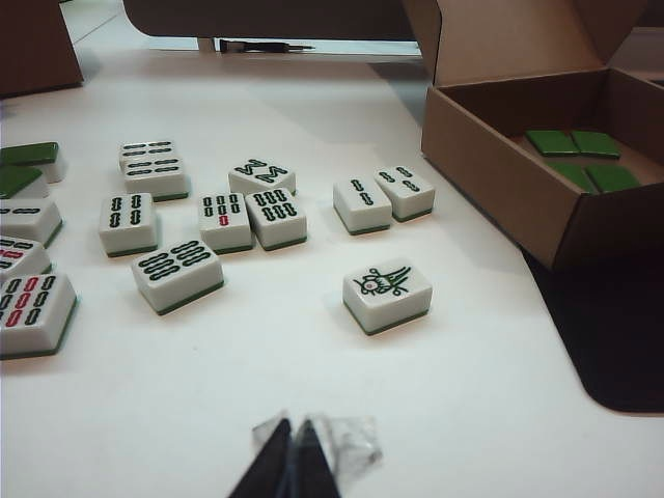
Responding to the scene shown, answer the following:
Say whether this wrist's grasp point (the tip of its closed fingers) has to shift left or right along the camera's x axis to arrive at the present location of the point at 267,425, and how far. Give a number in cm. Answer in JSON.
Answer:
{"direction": "left", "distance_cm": 2.6}

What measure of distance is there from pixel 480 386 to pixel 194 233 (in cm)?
22.0

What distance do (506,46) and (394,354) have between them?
1.099ft

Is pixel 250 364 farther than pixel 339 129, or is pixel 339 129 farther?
pixel 339 129

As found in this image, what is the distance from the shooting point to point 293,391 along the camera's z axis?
9.38 inches

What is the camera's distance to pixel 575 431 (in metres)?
0.224

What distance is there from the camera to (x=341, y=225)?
352 millimetres

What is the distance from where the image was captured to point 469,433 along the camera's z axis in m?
0.222

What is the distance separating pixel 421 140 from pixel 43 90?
444 millimetres

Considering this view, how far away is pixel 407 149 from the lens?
0.453 metres

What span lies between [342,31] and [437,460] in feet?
1.995

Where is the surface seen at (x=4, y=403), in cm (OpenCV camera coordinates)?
(-16.4, 7.5, 22.9)

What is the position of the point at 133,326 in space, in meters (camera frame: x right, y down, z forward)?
(-0.119, 0.043, 0.270)

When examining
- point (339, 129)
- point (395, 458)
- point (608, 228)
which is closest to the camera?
point (395, 458)

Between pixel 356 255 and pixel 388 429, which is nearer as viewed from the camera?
pixel 388 429

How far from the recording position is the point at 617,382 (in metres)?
0.245

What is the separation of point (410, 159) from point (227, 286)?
0.737ft

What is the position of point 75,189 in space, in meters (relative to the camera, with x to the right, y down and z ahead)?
(-0.216, -0.050, 0.385)

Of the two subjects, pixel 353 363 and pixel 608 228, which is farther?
pixel 608 228

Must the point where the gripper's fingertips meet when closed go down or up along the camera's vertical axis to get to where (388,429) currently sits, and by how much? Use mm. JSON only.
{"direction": "down", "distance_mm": 47}

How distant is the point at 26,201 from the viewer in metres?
0.330

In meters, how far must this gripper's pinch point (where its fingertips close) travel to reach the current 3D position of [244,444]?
0.136

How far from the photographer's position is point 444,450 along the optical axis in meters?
0.216

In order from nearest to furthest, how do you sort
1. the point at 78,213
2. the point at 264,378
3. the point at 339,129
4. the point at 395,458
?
the point at 395,458, the point at 264,378, the point at 78,213, the point at 339,129

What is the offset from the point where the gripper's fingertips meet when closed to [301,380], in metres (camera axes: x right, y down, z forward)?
(-0.011, 0.029, 0.149)

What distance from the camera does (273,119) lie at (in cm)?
50.2

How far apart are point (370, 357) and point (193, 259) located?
12.1cm
